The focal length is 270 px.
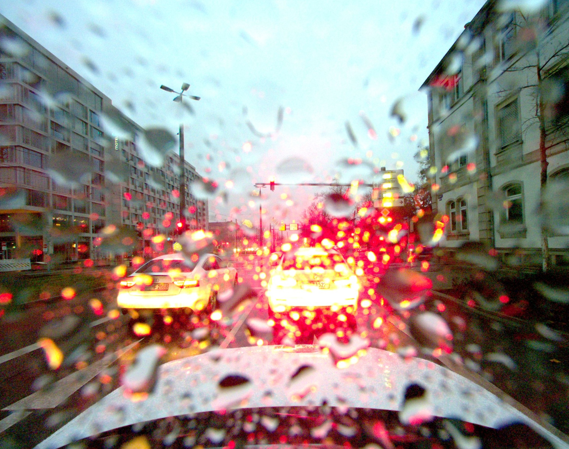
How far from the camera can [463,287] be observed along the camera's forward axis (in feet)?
24.2

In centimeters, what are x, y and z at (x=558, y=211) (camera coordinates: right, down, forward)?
(1024, -46, 983)

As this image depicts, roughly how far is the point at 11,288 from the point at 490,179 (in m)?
22.0

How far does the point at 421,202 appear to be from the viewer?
15549mm

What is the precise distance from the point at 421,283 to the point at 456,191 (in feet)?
29.9

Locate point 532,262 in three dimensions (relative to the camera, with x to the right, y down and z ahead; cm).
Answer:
(1013, 156, 1062)

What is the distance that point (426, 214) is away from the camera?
15399mm

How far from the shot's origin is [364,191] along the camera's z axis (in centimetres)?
1655

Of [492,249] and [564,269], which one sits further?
[492,249]

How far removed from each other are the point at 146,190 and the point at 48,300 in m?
70.9

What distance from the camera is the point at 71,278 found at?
567 inches

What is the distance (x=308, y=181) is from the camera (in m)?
5.19

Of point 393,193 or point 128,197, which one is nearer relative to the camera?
point 393,193

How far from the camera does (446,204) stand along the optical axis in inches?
660

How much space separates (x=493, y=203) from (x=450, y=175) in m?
3.89

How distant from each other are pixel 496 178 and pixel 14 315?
59.6 ft

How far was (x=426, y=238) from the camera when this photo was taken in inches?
606

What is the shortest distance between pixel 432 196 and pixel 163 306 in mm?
15192

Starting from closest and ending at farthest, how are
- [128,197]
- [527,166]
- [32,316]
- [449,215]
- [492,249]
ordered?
[32,316]
[527,166]
[492,249]
[449,215]
[128,197]

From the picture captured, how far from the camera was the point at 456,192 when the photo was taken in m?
15.7

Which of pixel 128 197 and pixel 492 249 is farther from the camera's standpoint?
pixel 128 197

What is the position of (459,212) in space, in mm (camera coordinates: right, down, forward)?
(10205, -678, 15496)

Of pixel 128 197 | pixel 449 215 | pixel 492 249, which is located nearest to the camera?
pixel 492 249
